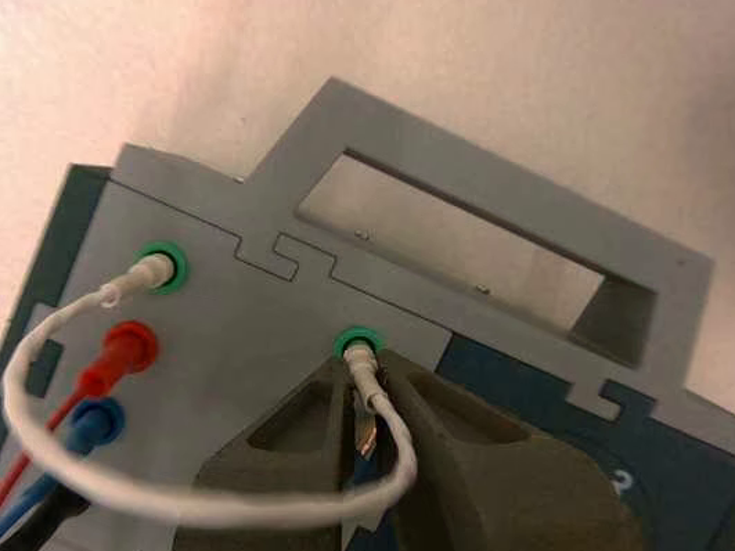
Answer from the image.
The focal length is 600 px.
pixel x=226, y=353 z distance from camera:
16 centimeters
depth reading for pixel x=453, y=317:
16 centimeters
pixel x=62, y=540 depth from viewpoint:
16 centimeters
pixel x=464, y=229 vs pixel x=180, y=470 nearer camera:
pixel x=180, y=470
